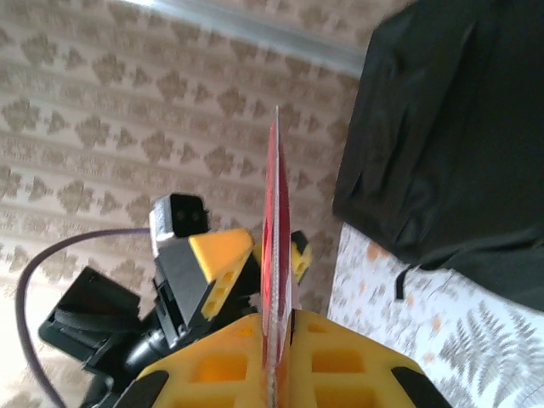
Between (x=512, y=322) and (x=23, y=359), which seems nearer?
(x=512, y=322)

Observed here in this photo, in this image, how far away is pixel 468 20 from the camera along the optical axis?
32.4cm

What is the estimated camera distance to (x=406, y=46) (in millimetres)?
415

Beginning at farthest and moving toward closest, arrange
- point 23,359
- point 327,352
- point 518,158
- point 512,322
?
1. point 23,359
2. point 512,322
3. point 518,158
4. point 327,352

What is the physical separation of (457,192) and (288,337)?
0.281 metres

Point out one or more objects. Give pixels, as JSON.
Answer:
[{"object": "package", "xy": [276, 213]}]

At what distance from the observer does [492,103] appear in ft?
0.918

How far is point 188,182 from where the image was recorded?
2.399 ft

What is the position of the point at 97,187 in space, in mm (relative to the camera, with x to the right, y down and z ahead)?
(-371, -34, 690)

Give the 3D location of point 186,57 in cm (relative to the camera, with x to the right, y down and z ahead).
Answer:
(-19.8, -33.0, 74.5)

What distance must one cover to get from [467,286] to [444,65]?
24.3 centimetres

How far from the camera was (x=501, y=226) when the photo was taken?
0.700 ft

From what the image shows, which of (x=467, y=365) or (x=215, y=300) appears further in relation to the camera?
(x=467, y=365)

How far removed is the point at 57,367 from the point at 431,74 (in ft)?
2.592

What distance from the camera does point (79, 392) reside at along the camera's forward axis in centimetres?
63.3

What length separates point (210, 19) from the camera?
2.447ft

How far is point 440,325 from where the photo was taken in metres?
0.398

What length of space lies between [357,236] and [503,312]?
340mm
